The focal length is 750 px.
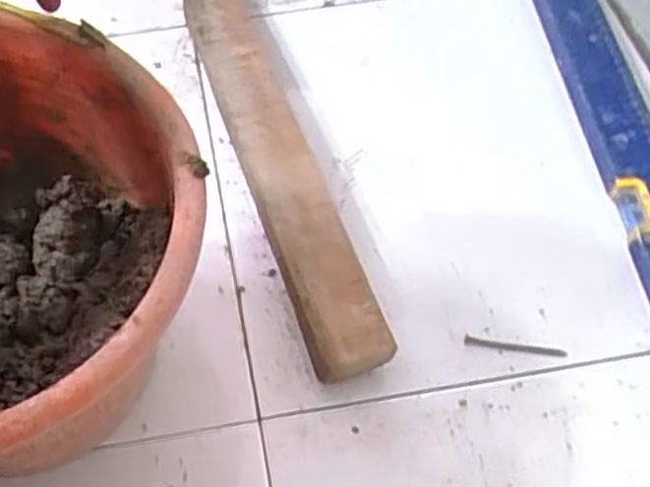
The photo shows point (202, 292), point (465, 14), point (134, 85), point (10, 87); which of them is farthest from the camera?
point (465, 14)

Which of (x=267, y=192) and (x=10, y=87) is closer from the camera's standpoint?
(x=10, y=87)

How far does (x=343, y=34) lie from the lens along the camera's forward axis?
2.326ft

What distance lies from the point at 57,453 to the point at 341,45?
0.436 meters

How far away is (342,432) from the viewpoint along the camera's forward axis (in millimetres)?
509

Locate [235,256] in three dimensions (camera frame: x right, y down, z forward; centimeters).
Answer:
(-6.9, 1.0, 57.4)

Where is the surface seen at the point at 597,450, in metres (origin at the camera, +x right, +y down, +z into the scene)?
(0.181, 0.138, 0.511)

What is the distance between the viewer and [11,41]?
1.464ft

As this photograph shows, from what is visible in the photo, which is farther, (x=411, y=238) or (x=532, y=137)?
(x=532, y=137)

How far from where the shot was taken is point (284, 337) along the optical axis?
543mm

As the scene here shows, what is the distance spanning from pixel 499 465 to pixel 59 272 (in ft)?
1.027

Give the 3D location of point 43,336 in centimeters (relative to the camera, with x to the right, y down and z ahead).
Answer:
(-16.4, 5.4, 42.4)

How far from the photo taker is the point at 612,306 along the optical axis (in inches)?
22.42

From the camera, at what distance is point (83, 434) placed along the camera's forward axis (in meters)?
0.424

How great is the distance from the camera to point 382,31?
71.7cm

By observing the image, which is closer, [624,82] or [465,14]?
[624,82]

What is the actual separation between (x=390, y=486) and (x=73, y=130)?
314 millimetres

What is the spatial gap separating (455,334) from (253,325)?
14.7 cm

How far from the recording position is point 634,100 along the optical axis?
0.647 m

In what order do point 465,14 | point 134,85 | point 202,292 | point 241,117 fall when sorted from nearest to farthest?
point 134,85
point 202,292
point 241,117
point 465,14

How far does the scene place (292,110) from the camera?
623 mm

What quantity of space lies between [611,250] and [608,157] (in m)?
0.084

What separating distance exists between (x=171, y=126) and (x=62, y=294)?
137mm
